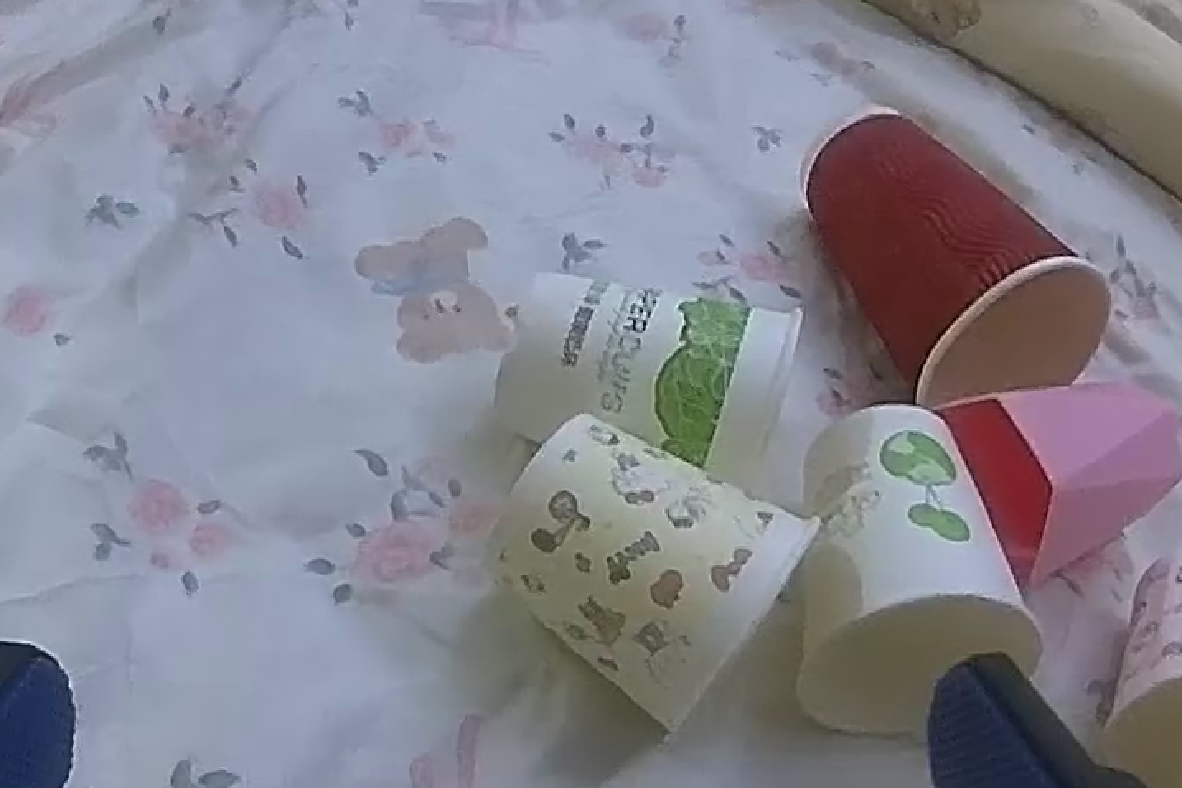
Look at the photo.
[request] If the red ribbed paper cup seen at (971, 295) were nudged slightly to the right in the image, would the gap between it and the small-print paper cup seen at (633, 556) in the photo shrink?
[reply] no
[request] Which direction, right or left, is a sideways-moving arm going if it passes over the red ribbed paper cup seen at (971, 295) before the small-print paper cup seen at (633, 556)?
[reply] left
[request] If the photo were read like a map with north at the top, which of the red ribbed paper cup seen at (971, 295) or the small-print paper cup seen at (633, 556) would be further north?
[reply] the red ribbed paper cup
